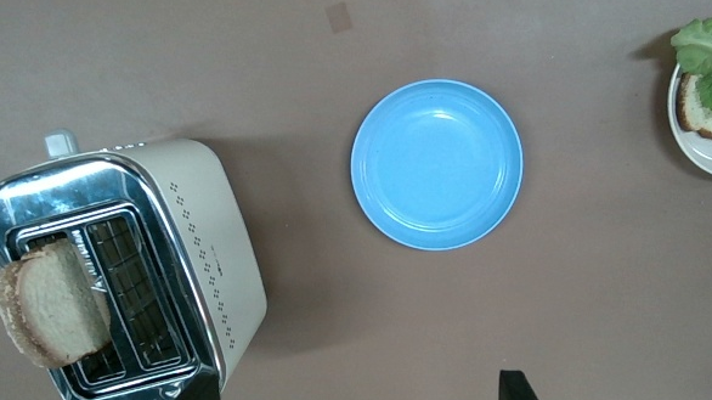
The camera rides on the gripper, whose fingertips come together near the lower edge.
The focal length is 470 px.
Still short of the toaster after the jaws advance 4 inches straight ahead? Reply YES or NO. -> YES
How far does the blue plate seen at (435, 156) sit to either side of the jaws? -> 2.4 inches to the right
Please report the distance between the fingertips and the slice seen at (57, 321). -> 13.4 inches
fingertips to the blue plate, forward component along the gripper's pointing direction only? -> 15.8 inches
Distance and direction, both horizontal and vertical, from the gripper's aim to the toaster? -> 7.6 inches to the left, 1.5 inches up
